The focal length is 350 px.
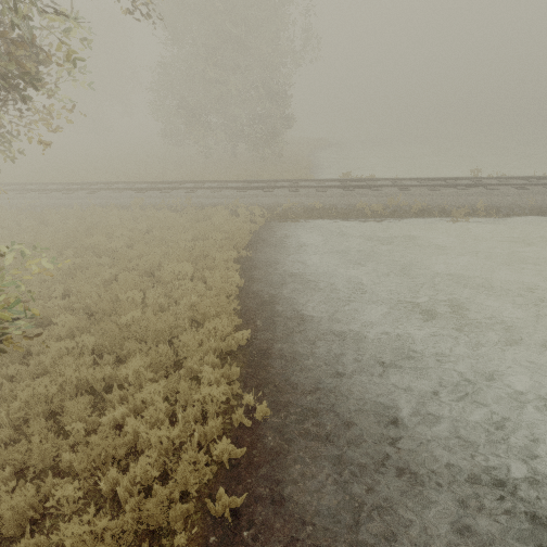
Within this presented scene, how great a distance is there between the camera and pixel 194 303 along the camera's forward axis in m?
9.46

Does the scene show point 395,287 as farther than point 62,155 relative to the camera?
No

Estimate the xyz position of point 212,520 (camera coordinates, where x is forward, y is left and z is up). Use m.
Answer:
(4.81, 0.84, -3.39)

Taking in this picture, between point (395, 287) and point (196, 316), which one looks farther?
point (395, 287)

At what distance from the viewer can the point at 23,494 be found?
4.71m

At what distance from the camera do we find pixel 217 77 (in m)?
23.0

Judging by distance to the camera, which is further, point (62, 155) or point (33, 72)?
point (62, 155)

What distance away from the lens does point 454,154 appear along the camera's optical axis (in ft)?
109

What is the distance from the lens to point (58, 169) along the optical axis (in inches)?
1076

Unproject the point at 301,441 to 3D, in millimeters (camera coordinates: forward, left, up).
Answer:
(5908, -465, -2827)

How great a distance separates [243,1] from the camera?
71.4 ft

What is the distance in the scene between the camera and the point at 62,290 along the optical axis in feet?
33.1

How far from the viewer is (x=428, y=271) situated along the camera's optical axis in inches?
460

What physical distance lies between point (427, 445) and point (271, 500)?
2731 millimetres

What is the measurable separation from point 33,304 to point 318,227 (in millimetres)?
10863

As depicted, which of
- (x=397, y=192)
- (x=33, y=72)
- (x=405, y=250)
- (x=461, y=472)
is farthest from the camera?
(x=397, y=192)

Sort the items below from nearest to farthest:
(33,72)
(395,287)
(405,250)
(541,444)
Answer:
(541,444) < (33,72) < (395,287) < (405,250)

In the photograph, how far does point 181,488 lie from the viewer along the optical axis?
5085mm

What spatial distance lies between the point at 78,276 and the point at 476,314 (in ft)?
37.5

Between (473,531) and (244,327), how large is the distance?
224 inches

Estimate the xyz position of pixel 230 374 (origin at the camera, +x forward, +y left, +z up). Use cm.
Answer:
(705, 87, -205)
